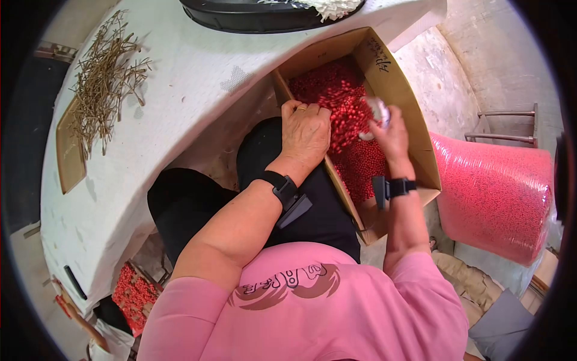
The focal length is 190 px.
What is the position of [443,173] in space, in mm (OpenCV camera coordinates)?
(852, -31, 730)

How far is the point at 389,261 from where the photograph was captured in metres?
0.291

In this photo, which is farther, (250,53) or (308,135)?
(308,135)

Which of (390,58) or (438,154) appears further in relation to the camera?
(438,154)

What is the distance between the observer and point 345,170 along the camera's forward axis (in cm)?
58.3

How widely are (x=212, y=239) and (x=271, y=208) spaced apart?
92 millimetres

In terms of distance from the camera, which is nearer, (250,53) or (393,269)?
(250,53)

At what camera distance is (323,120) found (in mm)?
279

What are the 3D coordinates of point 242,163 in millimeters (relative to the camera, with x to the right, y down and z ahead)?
(-90, -33, 374)

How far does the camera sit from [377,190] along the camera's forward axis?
1.157 ft

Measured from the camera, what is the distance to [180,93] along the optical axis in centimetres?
17.8

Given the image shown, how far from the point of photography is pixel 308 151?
0.290 meters

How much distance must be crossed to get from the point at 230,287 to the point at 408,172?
14.40 inches

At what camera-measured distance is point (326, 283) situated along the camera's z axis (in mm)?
183

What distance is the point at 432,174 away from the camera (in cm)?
35.5

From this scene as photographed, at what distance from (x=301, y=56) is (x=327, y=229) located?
343 mm

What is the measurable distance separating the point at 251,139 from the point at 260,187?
13.9 cm

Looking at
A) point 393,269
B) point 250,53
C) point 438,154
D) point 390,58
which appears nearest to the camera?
point 250,53

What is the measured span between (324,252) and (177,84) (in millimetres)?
320

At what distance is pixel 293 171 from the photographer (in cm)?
28.0

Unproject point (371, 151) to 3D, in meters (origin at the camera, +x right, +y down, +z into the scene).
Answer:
(0.284, -0.095, 0.569)

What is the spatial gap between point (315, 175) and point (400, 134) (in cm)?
20.8

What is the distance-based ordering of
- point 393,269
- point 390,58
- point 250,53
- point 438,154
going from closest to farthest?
point 250,53
point 393,269
point 390,58
point 438,154
